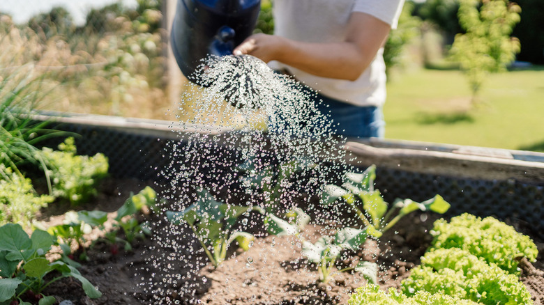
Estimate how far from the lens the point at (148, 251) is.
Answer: 1.63 metres
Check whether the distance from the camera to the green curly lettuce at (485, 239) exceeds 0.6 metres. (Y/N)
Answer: Y
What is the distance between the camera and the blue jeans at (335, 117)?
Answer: 1.75 metres
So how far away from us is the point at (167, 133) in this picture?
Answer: 1.93 metres
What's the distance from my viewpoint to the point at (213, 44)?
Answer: 1.44 metres
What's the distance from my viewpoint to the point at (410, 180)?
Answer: 1.69 metres
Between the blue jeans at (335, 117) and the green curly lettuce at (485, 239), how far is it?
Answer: 0.53 metres
